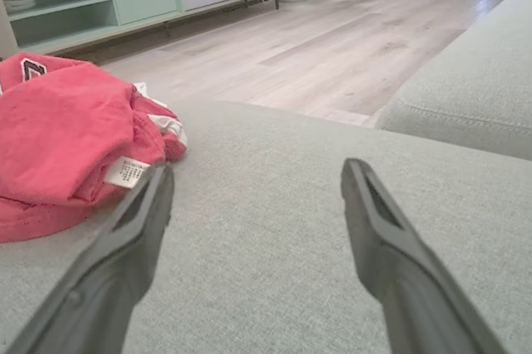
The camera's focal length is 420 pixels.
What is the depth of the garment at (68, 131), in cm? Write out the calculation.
Physical size ≈ 15.9 cm
Edges: (14, 239), (100, 70)
Size in the image = √((100 - 14)² + (239 - 70)²) = 190 px
Distance from the camera = focal length · physical size / size in the image = 420 · 15.9 / 190 = 35.1 cm
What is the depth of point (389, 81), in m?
1.59
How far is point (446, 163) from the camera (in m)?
0.36
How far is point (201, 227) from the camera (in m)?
0.30
